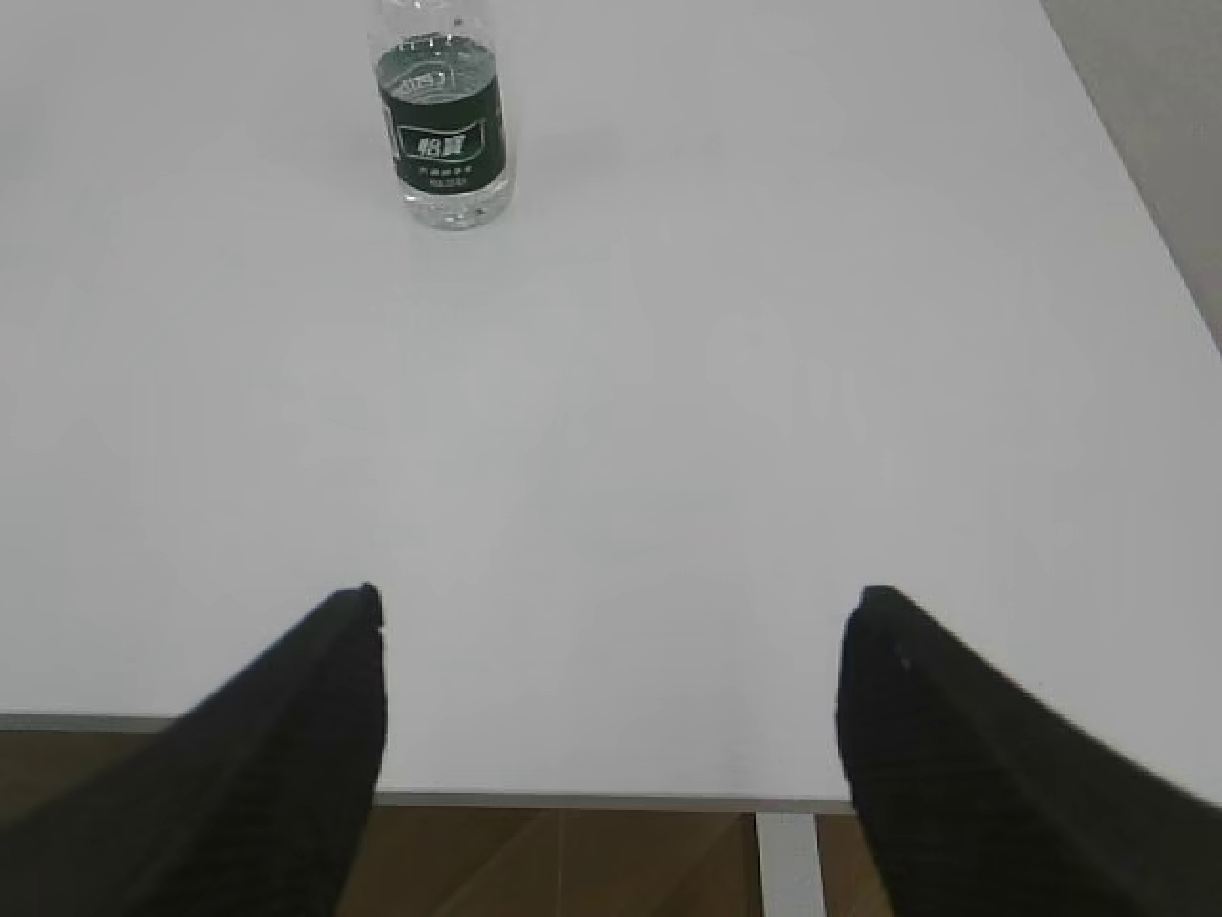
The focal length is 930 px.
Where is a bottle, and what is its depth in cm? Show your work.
Location: (443, 125)
Endpoints: (384, 120), (503, 103)
Size in pixels = √((503 − 384)² + (120 − 103)²) = 120 px
Physical size ≈ 6.0 cm
Depth = focal length × physical size / size in pixels = 930 × 6.0 / 120 = 46.5 cm
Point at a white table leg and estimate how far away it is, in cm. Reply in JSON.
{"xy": [787, 866], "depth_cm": 103.2}
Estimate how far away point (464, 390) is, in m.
0.444
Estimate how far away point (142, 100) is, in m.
0.582
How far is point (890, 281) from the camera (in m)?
0.494
